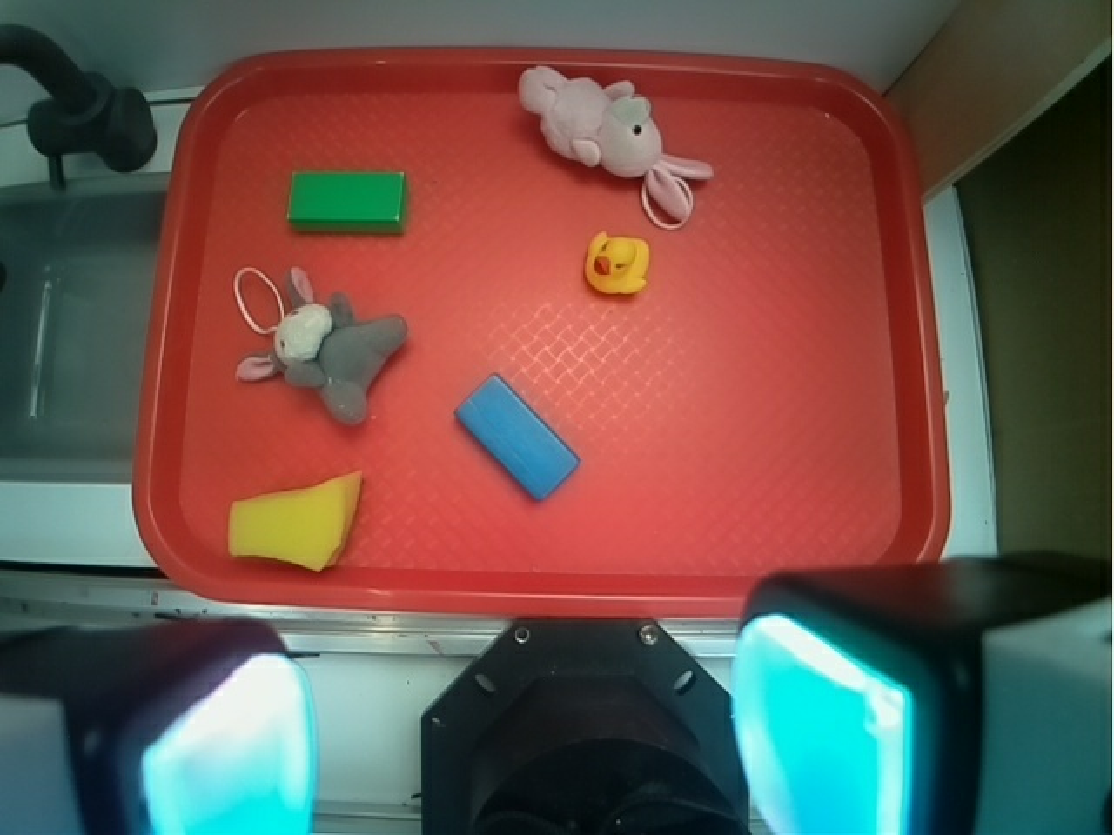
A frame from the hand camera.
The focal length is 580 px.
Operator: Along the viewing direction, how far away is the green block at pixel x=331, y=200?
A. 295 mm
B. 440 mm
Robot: A.
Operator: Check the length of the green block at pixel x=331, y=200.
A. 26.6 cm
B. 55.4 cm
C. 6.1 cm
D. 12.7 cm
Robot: C.
